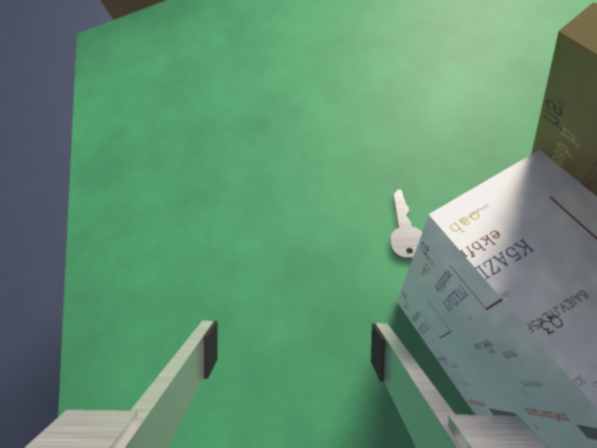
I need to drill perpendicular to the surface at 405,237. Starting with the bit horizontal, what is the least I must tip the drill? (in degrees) 90
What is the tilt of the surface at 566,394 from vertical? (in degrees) 0
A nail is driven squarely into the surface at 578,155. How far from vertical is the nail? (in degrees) 67
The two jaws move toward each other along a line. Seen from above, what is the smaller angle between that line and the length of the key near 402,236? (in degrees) 89
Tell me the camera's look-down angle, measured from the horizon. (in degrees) 63
